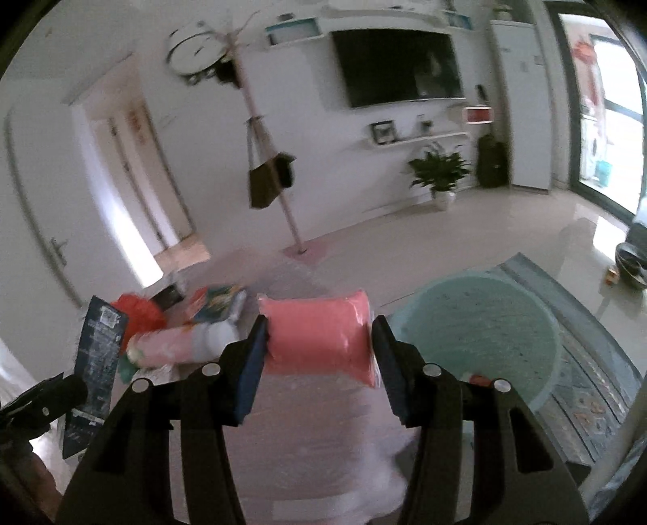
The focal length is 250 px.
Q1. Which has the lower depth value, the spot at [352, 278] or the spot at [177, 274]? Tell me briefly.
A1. The spot at [177, 274] is closer.

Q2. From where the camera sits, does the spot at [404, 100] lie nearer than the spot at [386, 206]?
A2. Yes.

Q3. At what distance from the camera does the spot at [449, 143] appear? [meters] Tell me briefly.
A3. That's 1.78 m.

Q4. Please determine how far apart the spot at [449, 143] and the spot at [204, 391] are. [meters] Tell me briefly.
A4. I get 2.32 m.

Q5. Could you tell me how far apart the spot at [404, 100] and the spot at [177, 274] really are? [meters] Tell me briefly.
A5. About 1.88 m apart.

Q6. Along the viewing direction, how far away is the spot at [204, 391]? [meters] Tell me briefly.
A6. Approximately 0.06 m.

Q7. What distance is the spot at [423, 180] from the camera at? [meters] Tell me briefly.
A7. 1.75 m from the camera.

